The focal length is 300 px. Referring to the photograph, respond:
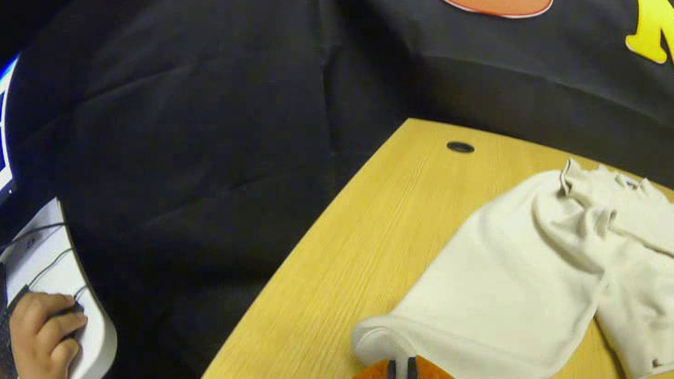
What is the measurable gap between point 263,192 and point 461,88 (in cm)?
55.8

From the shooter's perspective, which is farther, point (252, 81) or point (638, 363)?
point (252, 81)

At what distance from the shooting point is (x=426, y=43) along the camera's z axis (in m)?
0.578

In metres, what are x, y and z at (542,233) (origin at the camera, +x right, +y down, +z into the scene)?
(0.229, 0.049, 0.269)

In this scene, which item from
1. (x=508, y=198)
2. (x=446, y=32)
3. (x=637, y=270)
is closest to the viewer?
(x=637, y=270)

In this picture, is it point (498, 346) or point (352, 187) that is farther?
point (352, 187)

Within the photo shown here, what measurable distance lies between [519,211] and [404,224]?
148 millimetres

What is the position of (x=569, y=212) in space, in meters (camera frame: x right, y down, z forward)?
(0.288, 0.021, 0.284)

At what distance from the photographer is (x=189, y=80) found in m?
0.530

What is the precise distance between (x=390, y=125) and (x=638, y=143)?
63.6 cm

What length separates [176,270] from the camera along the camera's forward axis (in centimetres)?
73.2

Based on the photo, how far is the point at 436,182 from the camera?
405mm

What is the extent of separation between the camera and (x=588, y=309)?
166 mm

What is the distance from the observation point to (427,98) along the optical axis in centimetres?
66.1

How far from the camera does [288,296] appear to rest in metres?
0.243

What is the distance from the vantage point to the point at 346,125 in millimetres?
764

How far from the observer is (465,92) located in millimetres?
603

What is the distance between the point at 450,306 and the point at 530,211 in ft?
0.645

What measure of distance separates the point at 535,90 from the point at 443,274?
0.553 m

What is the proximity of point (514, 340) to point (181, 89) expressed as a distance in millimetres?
707

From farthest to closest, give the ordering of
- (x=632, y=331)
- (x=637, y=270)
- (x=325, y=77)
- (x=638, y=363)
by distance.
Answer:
(x=325, y=77) > (x=637, y=270) > (x=632, y=331) > (x=638, y=363)

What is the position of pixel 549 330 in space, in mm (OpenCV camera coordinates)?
(170, 127, 167)
